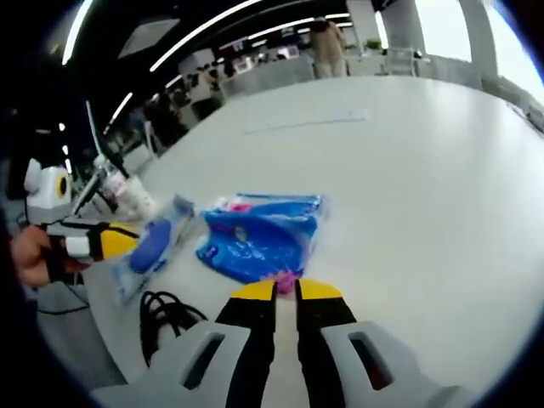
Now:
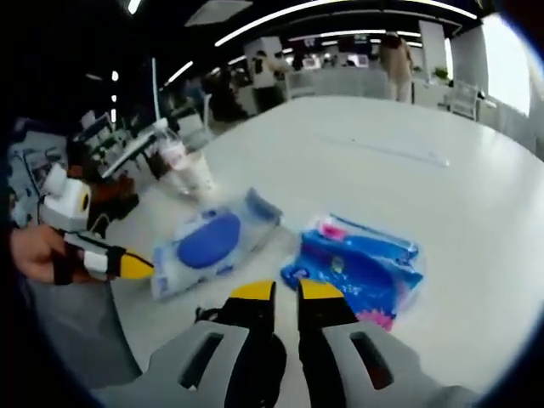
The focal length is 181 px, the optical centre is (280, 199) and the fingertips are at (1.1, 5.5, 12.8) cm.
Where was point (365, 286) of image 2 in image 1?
[267, 248]
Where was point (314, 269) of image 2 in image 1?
[223, 244]
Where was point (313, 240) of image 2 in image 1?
[213, 217]
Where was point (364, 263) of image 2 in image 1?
[263, 226]
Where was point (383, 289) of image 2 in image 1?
[288, 247]
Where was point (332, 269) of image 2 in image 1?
[237, 240]
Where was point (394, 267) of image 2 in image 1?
[288, 221]
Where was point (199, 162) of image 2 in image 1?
[133, 182]
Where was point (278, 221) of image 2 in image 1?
[192, 212]
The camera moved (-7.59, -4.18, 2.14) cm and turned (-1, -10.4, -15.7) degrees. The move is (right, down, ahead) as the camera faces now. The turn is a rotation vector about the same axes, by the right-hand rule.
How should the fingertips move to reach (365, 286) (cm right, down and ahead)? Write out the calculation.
Match in image 1: (267, 248)
Lens distortion: too large to triangulate
Estimated depth ~ 14.8 cm
Right of the camera ~ 8.3 cm
Down from the camera ~ 8.5 cm
Offset = (right, down, depth) - fingertips = (8.3, 8.5, 14.8) - (1.1, 5.5, 12.8) = (7.2, 3.0, 2.0) cm
Between the fingers? no
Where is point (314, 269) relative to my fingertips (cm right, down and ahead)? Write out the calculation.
Match in image 1: (223, 244)
Lens distortion: too large to triangulate
Estimated depth ~ 17.8 cm
Right of the camera ~ 3.6 cm
Down from the camera ~ 7.4 cm
Offset = (right, down, depth) - fingertips = (3.6, 7.4, 17.8) - (1.1, 5.5, 12.8) = (2.5, 1.9, 5.0) cm
Between the fingers? no
